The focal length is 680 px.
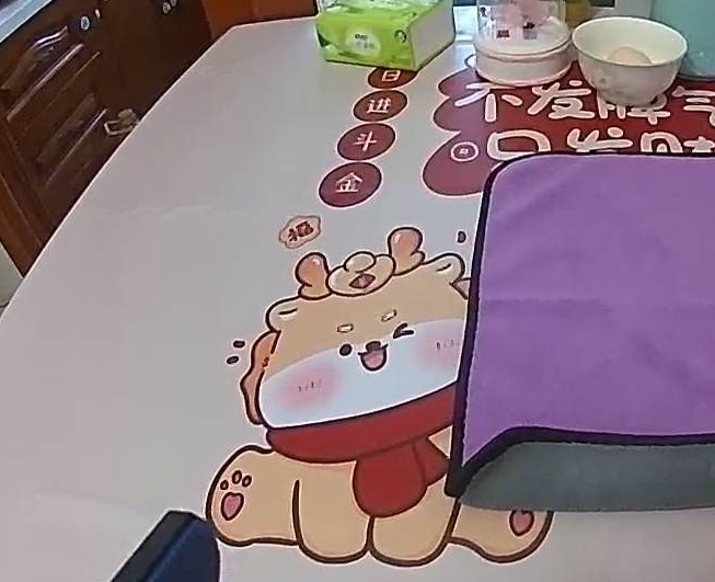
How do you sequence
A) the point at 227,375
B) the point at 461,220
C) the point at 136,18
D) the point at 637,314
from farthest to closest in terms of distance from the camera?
the point at 136,18 → the point at 461,220 → the point at 227,375 → the point at 637,314

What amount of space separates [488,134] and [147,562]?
22.72 inches

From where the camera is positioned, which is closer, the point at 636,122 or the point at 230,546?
the point at 230,546

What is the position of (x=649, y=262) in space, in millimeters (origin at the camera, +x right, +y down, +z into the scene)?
(212, -22, 459)

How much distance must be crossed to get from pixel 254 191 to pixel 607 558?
44.6 cm

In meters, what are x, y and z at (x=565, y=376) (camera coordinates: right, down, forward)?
(0.130, 0.054, 0.407)

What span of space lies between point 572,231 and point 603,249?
0.099 feet

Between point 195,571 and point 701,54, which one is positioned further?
point 701,54

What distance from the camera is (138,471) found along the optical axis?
43.0cm

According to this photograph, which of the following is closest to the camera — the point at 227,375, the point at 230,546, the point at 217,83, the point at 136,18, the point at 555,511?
the point at 555,511

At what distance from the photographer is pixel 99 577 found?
381 mm

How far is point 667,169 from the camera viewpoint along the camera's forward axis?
0.529 meters

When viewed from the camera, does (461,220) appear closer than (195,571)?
No

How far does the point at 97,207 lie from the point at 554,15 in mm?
523

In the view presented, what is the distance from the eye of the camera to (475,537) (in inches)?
13.81

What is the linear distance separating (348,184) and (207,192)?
5.70 inches

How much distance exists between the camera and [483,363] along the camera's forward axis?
0.427m

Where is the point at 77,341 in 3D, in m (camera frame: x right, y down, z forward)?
(-0.239, 0.039, 0.534)

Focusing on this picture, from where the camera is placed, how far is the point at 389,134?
2.123 ft

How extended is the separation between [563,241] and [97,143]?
5.194 feet

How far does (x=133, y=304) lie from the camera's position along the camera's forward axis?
0.551 metres

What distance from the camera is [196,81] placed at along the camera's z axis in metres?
0.833

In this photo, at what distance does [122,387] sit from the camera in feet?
1.596
